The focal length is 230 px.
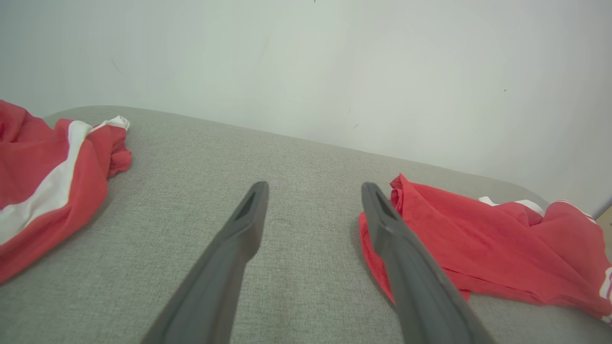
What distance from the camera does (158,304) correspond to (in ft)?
0.519

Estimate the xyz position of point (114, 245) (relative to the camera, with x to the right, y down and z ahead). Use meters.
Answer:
(-0.156, 0.053, 0.181)

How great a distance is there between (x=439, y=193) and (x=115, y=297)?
334 mm

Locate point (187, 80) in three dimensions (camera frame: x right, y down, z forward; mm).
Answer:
(-284, -240, 539)

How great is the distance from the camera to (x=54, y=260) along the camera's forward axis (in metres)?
0.161

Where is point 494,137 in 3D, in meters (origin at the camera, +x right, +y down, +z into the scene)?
(0.591, -0.138, 0.710)

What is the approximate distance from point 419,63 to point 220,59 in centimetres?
48.7

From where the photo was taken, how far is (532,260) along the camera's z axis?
26.2cm

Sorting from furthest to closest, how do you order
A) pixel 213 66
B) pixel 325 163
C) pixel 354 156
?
pixel 213 66 → pixel 354 156 → pixel 325 163

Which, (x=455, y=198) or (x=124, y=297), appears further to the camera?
(x=455, y=198)

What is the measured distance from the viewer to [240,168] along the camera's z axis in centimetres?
30.1

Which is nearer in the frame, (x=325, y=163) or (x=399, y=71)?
(x=325, y=163)

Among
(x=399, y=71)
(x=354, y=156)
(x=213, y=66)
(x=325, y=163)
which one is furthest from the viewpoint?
(x=399, y=71)

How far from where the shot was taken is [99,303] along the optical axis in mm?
149

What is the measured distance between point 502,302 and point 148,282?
0.334 m

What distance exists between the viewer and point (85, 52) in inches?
19.11

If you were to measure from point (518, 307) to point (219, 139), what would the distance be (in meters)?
0.432

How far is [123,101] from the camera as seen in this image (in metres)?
0.547

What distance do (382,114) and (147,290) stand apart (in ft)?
2.074

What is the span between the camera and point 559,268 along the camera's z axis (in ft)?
0.837

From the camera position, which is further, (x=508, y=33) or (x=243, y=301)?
(x=508, y=33)

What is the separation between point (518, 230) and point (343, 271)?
0.229 metres

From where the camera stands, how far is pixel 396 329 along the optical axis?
0.179 m
